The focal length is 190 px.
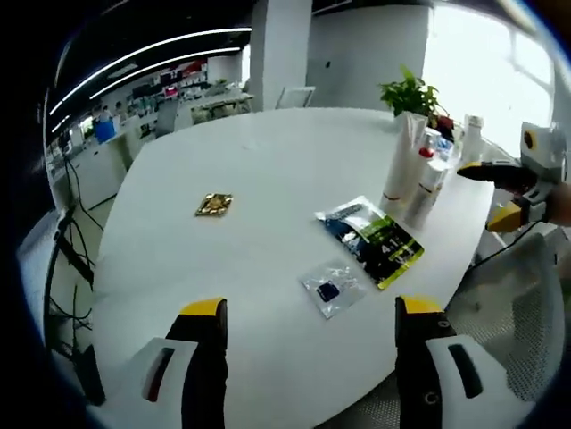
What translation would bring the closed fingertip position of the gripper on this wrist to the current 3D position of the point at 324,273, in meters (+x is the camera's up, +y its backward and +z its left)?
(-0.020, -0.112, -0.028)

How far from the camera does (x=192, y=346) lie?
0.06 meters

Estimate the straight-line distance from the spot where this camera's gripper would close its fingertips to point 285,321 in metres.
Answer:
0.09

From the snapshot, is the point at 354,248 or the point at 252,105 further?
the point at 252,105

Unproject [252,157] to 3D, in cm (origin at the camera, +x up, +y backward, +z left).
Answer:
(16.4, -47.4, 13.8)

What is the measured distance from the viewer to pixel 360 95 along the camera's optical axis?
7.554ft

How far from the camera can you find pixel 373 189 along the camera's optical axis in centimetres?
39.1

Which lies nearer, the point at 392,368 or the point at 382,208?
the point at 392,368

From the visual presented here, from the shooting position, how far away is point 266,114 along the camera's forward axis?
0.90m

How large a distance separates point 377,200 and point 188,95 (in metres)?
5.16

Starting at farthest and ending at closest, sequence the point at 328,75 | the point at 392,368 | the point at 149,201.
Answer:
the point at 328,75 > the point at 149,201 > the point at 392,368

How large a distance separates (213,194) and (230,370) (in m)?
0.31

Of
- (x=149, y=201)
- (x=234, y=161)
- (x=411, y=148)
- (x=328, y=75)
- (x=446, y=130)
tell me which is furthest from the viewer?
(x=328, y=75)

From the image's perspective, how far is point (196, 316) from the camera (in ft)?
0.26

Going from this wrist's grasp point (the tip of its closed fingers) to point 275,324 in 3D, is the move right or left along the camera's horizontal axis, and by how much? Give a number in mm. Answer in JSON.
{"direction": "left", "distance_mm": 29}

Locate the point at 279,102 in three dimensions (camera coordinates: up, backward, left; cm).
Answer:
(74.7, -103.7, 15.8)

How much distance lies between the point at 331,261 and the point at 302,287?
5.6 centimetres

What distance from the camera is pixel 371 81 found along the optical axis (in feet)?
6.74

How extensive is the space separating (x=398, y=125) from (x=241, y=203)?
953mm

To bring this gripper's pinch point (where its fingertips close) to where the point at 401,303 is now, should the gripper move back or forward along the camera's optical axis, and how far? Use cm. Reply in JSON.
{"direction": "back", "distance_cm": 3.2}

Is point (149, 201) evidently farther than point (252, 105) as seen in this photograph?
No

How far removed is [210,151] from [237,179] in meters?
0.23

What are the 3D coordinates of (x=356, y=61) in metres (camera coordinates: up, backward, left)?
(2.349, -1.997, -0.774)

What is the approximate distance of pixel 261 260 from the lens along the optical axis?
246 mm

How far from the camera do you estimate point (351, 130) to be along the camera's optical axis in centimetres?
73.9

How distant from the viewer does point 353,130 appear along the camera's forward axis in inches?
28.86

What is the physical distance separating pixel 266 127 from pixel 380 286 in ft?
2.35
